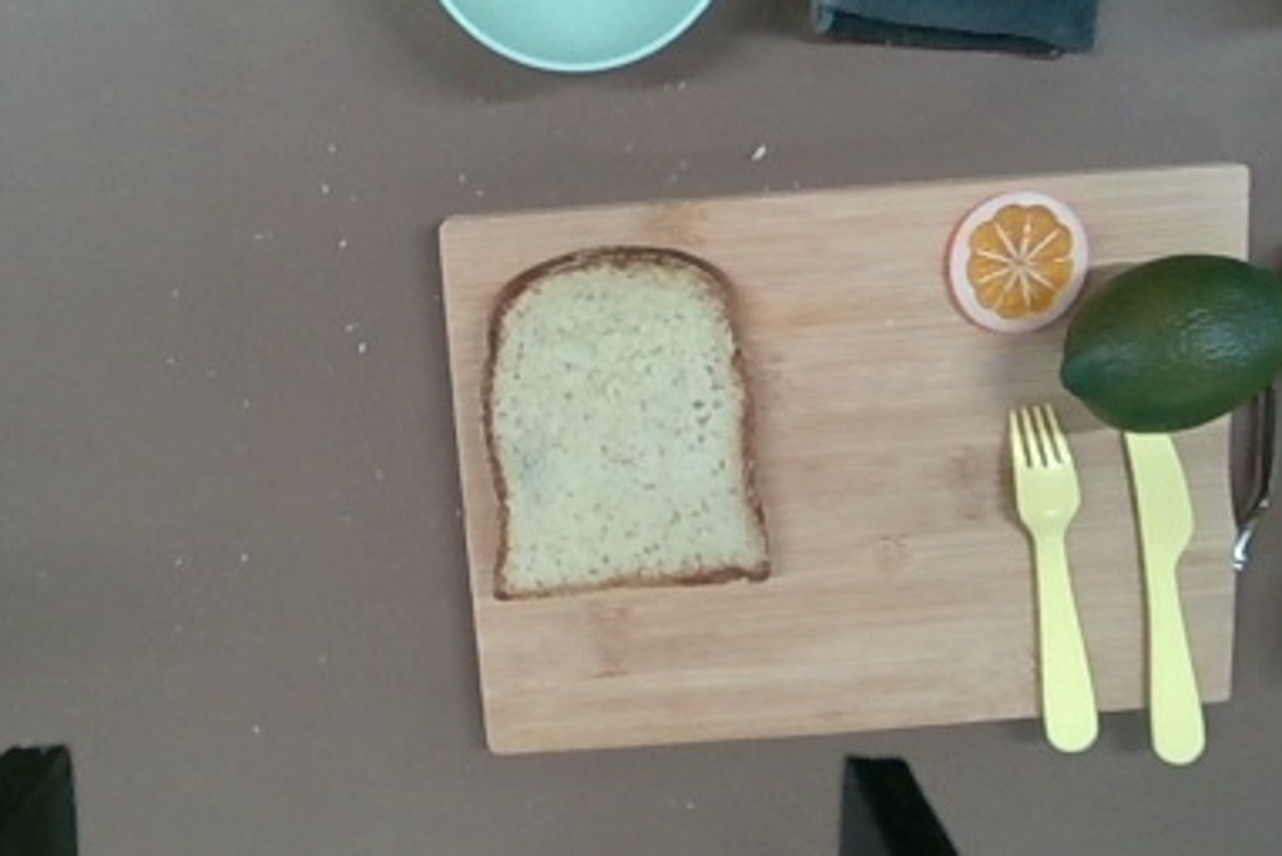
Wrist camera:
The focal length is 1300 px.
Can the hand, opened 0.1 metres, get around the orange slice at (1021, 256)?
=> Yep
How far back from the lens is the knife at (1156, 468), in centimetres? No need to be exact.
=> 54 centimetres
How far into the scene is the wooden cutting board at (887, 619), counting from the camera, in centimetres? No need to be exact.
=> 56 centimetres
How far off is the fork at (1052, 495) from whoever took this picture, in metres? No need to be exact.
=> 0.54 metres
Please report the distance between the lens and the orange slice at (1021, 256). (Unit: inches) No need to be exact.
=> 21 inches
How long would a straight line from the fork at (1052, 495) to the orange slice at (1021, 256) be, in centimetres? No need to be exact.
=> 10 centimetres
